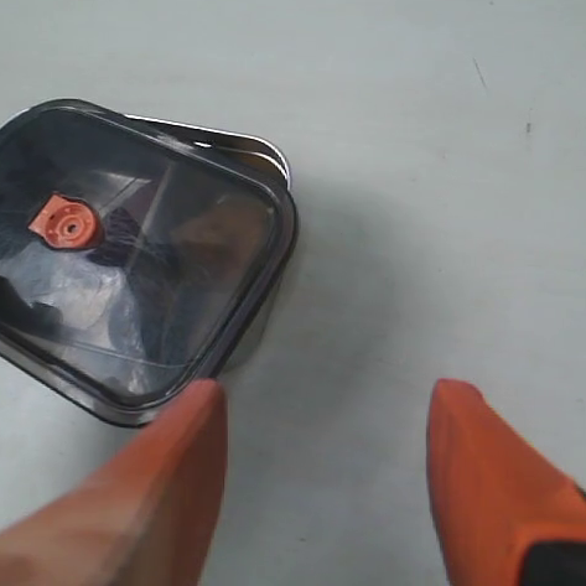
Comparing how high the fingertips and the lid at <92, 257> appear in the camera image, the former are lower.
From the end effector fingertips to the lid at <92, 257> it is 28 cm.
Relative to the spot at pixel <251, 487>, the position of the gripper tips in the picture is higher.
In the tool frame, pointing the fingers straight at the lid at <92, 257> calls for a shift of 14 cm left and 5 cm down.
